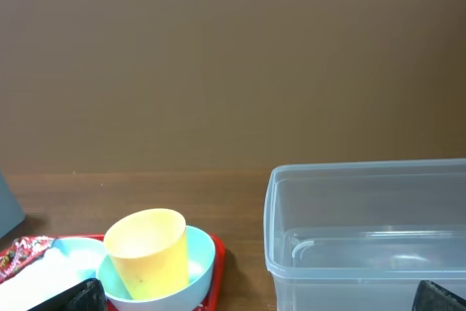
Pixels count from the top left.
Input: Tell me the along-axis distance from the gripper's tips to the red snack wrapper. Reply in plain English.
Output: Looks like 0.254 m.
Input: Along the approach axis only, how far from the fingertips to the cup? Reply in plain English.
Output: Approx. 0.187 m.
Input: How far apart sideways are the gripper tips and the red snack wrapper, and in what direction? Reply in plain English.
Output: Just about 0.293 m left.
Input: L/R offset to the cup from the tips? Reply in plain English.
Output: About 0.113 m left, I think.
